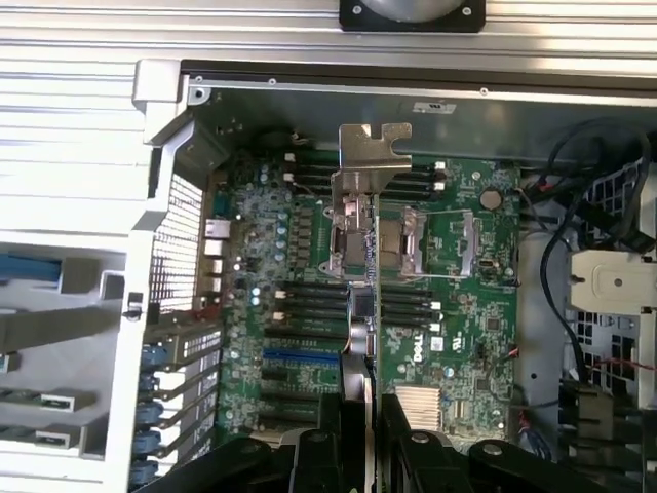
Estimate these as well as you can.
- Could you estimate how far the gpu at (362, 307) is from the camera?
- roughly 14.0 cm
- Between point (139, 289) and the gpu at (362, 307), what's the distance?
- roughly 18.1 cm
- Find how much deeper point (218, 372) is than point (139, 289) in this image.
- roughly 13.6 cm
- Give me the range from the camera to point (208, 275).
- roughly 39.8 cm
- Find the distance between point (581, 124) and the camera.
- roughly 29.1 cm
- Check whether the distance from the camera to point (476, 299) exceeds 65 cm.
- no
- Find the depth of point (639, 347).
- roughly 29.8 cm
- Point (218, 372) and point (639, 347): distance?
- roughly 35.7 cm
